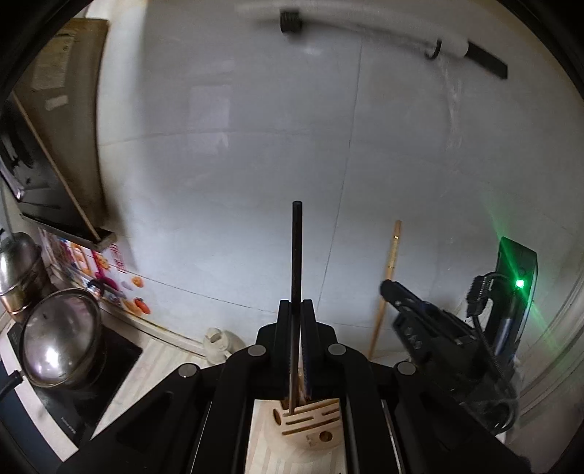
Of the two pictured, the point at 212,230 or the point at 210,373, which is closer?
the point at 210,373

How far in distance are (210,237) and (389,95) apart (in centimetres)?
30.7

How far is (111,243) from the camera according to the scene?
1.020ft

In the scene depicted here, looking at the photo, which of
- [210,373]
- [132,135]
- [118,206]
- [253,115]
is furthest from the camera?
[118,206]

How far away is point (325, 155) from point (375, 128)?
0.221 feet

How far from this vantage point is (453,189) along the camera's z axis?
0.730 feet

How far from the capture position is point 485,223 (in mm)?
231

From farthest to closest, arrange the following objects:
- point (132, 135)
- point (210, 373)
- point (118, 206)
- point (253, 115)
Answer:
point (118, 206) > point (132, 135) > point (253, 115) > point (210, 373)

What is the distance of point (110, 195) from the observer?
31.5 cm

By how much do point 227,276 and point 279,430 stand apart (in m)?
0.251

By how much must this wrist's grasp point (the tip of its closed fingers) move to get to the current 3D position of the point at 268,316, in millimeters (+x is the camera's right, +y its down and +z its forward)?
(-45, 88, 254)

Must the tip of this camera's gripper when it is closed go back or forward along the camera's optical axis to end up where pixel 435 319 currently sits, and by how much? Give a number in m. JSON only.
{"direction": "forward", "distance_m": 0.023}

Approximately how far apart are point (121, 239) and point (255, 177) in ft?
1.106

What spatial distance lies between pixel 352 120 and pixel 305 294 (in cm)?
25.3

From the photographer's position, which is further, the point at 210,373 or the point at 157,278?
the point at 157,278

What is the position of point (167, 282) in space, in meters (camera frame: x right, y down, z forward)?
(-0.255, 0.069, 0.394)

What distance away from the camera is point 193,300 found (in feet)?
1.329

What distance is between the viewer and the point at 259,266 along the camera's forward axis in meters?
0.331

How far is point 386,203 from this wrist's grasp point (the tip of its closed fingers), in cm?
18.7

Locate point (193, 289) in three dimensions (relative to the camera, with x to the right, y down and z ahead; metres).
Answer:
(-0.189, 0.079, 0.387)

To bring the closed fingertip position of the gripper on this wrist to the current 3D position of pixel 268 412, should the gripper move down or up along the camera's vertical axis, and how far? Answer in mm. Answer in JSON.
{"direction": "down", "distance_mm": 192}

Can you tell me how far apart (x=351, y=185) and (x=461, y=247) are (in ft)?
0.620

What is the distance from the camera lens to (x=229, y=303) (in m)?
0.386

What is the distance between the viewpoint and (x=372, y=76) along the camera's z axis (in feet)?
0.588

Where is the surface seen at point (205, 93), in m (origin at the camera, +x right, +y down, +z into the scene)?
(-0.111, -0.193, 0.214)

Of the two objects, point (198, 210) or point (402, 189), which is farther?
point (198, 210)

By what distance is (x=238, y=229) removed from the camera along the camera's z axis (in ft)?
0.999
